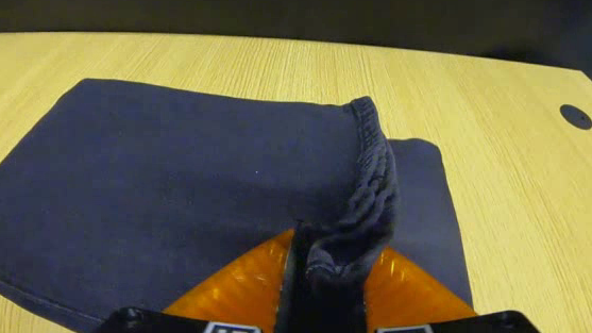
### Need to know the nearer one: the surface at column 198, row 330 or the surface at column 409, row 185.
The surface at column 198, row 330, it seems.

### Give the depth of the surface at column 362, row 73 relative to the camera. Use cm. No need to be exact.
It's roughly 32 cm from the lens.

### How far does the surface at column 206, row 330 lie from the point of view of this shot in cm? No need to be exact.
Maybe 9 cm.

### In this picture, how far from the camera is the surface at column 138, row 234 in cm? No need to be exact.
The depth is 18 cm.

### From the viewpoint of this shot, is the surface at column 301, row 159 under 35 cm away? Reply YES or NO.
YES

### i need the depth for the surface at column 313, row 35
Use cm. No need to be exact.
Roughly 36 cm.

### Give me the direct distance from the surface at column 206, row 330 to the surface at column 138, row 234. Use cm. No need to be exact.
The distance is about 12 cm.

